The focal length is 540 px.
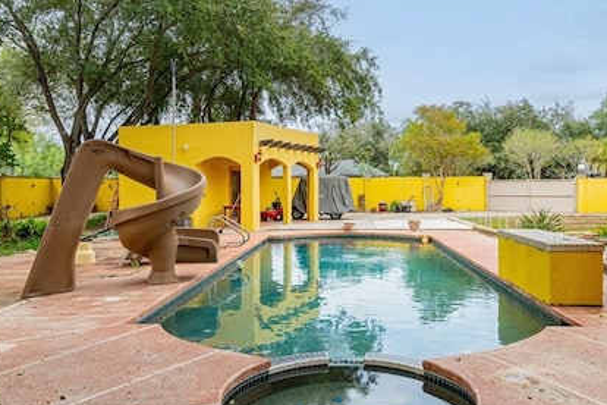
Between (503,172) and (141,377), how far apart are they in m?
38.5

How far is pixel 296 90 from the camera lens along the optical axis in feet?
73.2

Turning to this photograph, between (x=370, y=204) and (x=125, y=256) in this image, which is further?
(x=370, y=204)

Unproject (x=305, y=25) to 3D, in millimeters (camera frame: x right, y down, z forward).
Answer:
(153, -7413, 23074)

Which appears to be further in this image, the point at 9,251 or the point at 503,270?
the point at 9,251

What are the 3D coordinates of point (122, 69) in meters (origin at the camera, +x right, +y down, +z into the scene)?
(-6.30, -4.63, 19.80)

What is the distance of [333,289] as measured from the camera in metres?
9.20

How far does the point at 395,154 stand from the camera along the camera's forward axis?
42813mm

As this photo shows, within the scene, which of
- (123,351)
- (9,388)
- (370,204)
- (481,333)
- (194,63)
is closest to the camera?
(9,388)

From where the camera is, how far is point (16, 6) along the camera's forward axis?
17460 mm

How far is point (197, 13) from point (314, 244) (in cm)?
742

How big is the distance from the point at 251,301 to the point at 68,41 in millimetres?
13998

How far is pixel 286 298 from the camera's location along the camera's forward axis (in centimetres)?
860

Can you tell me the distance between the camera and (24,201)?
989 inches

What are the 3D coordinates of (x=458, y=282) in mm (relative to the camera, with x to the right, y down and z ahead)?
(2803, 1448, 9409)

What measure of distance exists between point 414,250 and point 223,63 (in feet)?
31.1

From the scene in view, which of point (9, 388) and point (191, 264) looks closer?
point (9, 388)

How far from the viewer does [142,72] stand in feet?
68.6

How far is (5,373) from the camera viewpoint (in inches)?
166

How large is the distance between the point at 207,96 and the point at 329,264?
43.1 ft

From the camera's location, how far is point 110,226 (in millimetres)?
8809

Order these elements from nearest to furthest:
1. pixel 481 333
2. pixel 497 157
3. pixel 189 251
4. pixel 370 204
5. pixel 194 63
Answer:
pixel 481 333 → pixel 189 251 → pixel 194 63 → pixel 370 204 → pixel 497 157

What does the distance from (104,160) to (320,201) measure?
1757cm
